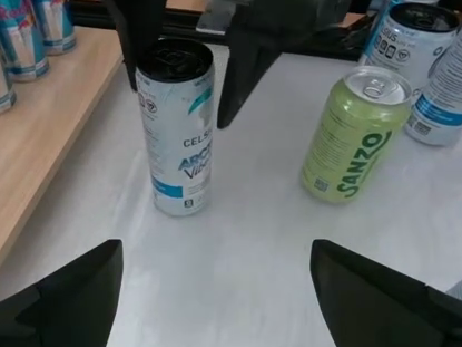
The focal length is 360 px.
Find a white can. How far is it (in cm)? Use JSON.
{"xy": [416, 31], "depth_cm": 28.3}
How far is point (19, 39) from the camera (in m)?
0.381
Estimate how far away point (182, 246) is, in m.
0.331
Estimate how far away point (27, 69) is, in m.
0.405
